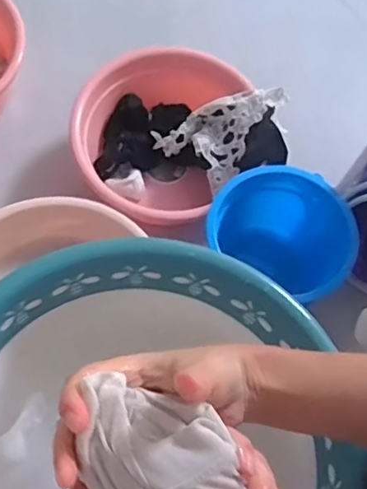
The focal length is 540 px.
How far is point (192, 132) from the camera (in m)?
0.808
